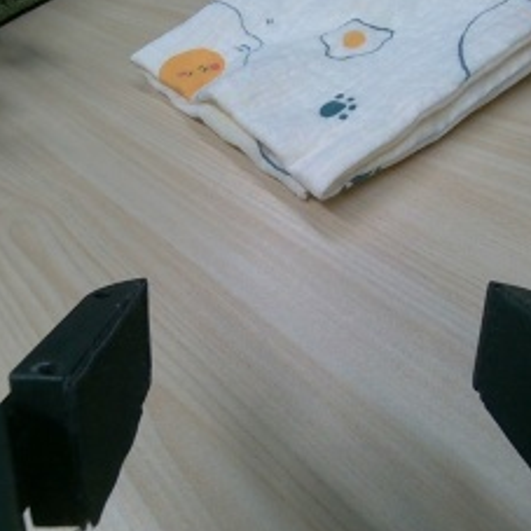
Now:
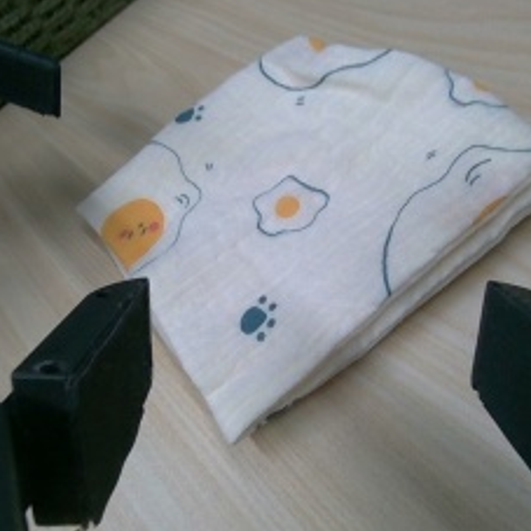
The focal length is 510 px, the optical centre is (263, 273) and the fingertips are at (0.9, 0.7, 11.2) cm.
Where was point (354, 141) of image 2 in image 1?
out of view
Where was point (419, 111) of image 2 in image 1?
out of view
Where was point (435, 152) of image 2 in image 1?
out of view
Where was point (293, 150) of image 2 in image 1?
out of view
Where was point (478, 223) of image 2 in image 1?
out of view
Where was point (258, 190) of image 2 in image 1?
[323, 31]
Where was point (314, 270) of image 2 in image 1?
[389, 70]
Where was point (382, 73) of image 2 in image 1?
out of view
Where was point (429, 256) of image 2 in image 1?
[502, 47]
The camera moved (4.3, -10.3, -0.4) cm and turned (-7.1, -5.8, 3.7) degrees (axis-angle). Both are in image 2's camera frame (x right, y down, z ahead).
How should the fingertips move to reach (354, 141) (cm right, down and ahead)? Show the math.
Same point in image 1: out of view, so can't triangulate
Depth ≈ 20.1 cm
Right of the camera = (x - centre x) * depth / focal length = (354 - 263) * 20.1 / 510 = 3.6 cm
Down from the camera = (y - centre y) * depth / focal length = (141 - 273) * 20.1 / 510 = -5.2 cm
Offset = (right, down, depth) - fingertips = (3.6, -5.2, 20.1) - (0.9, 0.7, 11.2) = (2.7, -5.9, 8.9) cm
Between the fingers? no
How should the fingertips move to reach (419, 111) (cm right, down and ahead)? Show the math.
Same point in image 1: out of view, so can't triangulate
Depth ≈ 19.2 cm
Right of the camera = (x - centre x) * depth / focal length = (419 - 263) * 19.2 / 510 = 5.9 cm
Down from the camera = (y - centre y) * depth / focal length = (111 - 273) * 19.2 / 510 = -6.1 cm
Offset = (right, down, depth) - fingertips = (5.9, -6.1, 19.2) - (0.9, 0.7, 11.2) = (5.0, -6.8, 8.0) cm
Between the fingers? no
